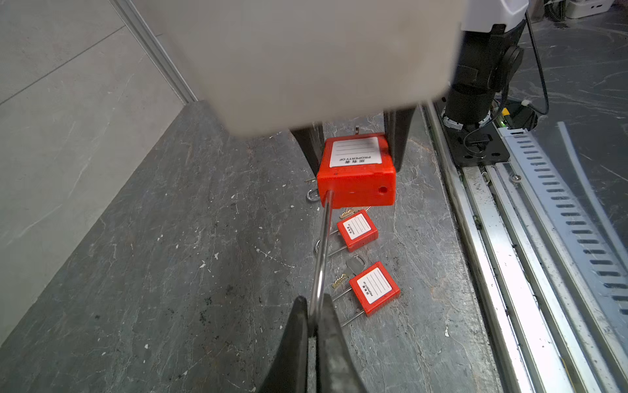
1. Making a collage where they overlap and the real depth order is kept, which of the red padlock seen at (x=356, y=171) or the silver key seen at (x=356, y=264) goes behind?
the silver key
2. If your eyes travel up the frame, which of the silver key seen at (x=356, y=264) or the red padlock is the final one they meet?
the red padlock
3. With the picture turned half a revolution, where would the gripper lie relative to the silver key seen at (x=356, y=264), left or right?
right
